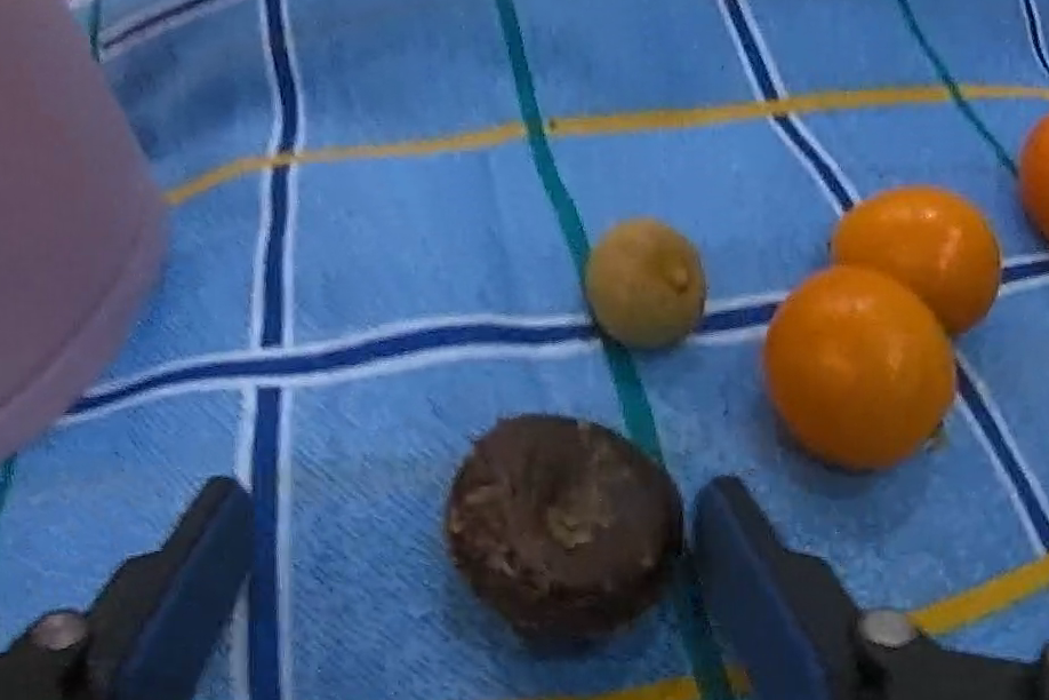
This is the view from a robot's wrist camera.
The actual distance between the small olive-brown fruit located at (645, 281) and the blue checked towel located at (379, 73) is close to 12.4 cm.
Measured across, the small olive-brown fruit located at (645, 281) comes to 2.5 cm.
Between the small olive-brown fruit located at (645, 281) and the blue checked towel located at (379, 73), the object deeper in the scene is the blue checked towel.
